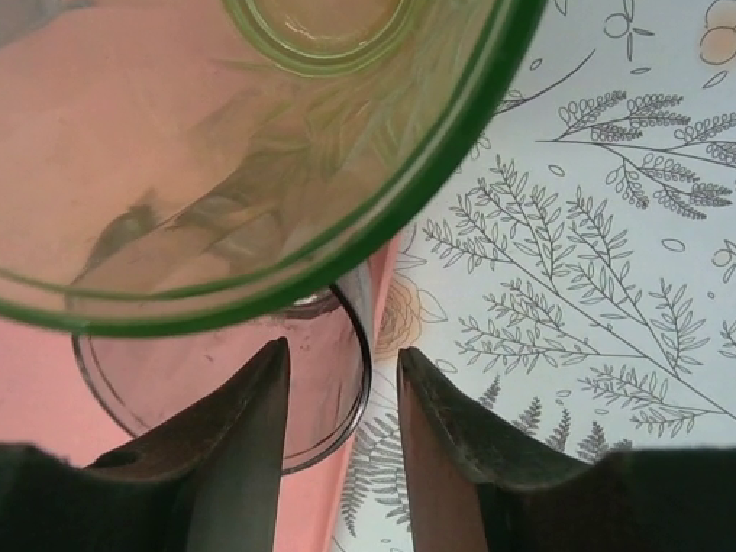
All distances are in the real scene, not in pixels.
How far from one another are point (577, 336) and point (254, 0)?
6.18 inches

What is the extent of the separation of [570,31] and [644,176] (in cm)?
5.1

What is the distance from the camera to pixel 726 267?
0.192m

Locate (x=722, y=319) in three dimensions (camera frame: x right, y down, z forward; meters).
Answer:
(0.123, 0.015, 0.201)

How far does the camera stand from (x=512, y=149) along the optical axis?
0.603ft

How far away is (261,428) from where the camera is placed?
10.0cm

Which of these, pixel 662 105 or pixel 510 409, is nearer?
pixel 662 105

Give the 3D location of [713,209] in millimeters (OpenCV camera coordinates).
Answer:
(110, -21, 185)

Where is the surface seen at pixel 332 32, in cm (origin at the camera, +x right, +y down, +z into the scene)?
(-1.1, -7.3, 17.0)

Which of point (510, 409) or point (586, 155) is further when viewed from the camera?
point (510, 409)

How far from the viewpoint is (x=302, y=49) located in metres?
0.173

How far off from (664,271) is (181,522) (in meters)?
0.187

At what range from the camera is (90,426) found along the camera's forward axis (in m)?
0.254

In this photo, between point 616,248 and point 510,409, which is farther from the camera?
point 510,409

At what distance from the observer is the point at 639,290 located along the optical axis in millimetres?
199

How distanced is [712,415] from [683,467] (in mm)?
218

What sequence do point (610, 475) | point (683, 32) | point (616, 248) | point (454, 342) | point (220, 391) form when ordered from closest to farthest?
point (610, 475), point (220, 391), point (683, 32), point (616, 248), point (454, 342)

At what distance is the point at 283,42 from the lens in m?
0.172

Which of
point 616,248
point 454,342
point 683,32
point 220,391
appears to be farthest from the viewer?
point 454,342

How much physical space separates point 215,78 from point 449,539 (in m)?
0.155

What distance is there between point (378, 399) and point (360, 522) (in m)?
0.073

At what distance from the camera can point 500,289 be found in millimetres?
205

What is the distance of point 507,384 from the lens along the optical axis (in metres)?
0.222
